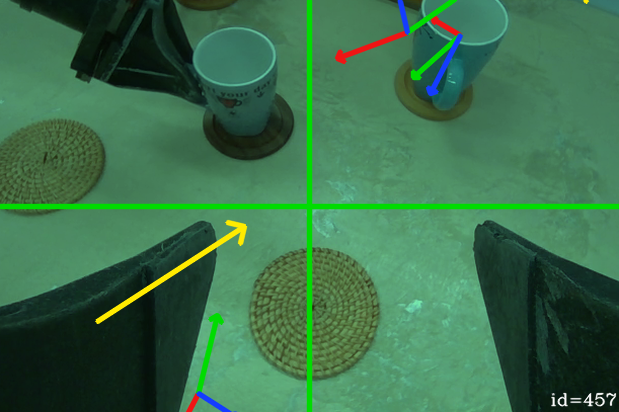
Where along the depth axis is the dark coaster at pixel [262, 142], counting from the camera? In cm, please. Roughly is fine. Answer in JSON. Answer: {"answer_cm": 43}
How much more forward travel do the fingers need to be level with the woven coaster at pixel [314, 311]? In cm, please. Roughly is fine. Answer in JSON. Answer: {"answer_cm": 6}
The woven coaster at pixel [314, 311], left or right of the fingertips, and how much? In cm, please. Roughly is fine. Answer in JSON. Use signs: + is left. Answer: {"left_cm": 3}
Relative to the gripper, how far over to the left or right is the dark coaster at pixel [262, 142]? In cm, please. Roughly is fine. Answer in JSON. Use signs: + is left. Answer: {"left_cm": 8}
